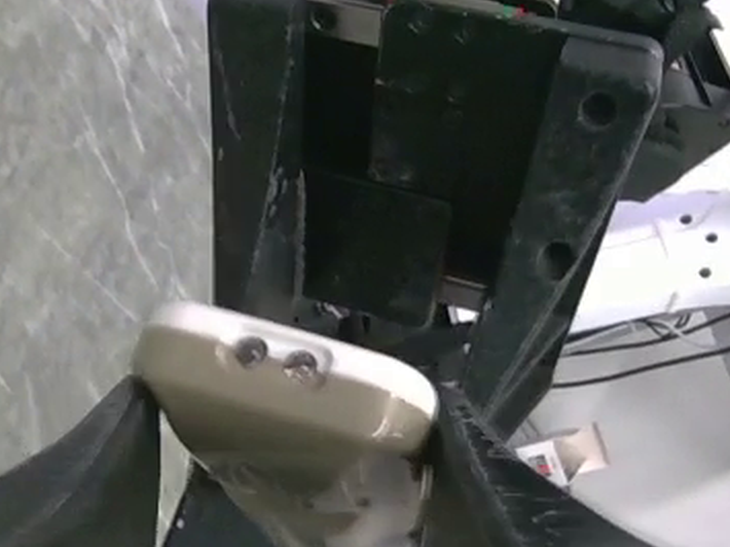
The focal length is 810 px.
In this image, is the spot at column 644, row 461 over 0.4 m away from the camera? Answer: Yep
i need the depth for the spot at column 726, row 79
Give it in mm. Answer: Roughly 325 mm.
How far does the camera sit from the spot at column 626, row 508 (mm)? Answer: That's 1058 mm.
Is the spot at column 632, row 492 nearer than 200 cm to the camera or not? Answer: Yep
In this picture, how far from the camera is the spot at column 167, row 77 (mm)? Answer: 613 mm or so.
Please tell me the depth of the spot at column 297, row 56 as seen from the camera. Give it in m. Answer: 0.186 m, roughly.
